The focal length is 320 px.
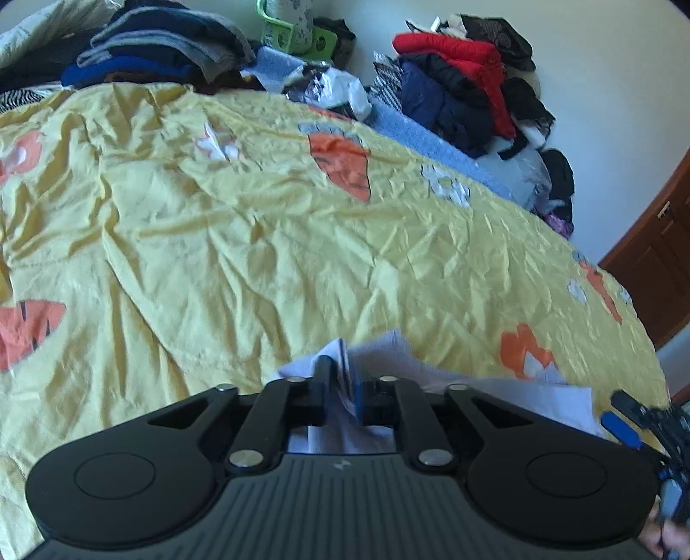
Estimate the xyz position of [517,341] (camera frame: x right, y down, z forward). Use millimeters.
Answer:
(173, 55, 281)

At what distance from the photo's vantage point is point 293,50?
1.496 m

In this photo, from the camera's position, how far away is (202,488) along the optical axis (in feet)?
0.149

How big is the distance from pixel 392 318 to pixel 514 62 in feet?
5.194

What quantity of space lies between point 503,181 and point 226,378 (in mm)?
1526

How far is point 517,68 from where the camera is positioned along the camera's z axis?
44.91 inches

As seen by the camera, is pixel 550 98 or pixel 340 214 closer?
pixel 340 214

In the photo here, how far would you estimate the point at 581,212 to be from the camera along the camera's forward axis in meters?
1.549

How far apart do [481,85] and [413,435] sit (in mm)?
1433

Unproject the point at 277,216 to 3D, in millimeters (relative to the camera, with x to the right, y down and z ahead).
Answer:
(-54, -58, 262)

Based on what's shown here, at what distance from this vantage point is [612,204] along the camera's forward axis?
140.2cm

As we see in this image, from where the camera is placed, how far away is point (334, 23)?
5.710 feet

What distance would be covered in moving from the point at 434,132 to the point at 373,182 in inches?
41.10

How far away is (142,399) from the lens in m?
0.138

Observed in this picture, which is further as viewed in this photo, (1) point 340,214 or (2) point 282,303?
(1) point 340,214

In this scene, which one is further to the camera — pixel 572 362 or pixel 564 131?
pixel 564 131

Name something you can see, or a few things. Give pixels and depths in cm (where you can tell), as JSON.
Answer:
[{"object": "small white garment", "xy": [553, 402], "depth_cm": 23.8}, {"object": "wooden door", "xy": [659, 259]}, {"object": "green stool", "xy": [325, 47], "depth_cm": 166.5}, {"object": "blue blanket", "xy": [423, 133], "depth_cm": 59.0}, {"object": "yellow bedsheet", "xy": [259, 216], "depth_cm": 25.2}, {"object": "red jacket", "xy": [453, 56], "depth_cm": 106.8}]

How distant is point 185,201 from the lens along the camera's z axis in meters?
0.229
